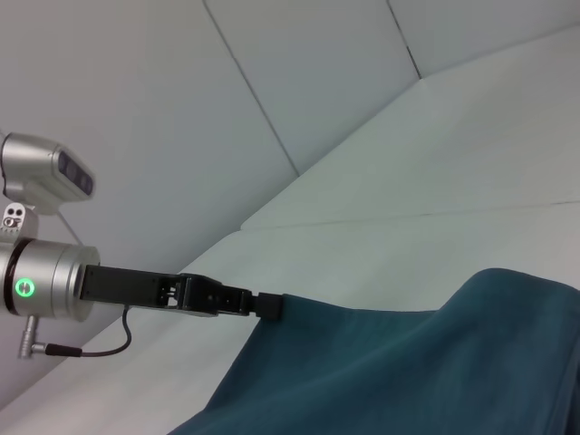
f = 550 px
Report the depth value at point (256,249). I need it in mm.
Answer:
I'd estimate 784 mm.
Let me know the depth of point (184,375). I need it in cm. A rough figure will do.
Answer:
The depth is 55 cm.
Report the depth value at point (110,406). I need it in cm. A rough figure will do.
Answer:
Estimated at 57 cm.
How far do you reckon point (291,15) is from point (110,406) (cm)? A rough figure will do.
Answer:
Estimated: 79 cm.
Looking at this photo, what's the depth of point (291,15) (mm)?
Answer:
The depth is 1072 mm.
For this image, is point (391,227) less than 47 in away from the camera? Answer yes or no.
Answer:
yes
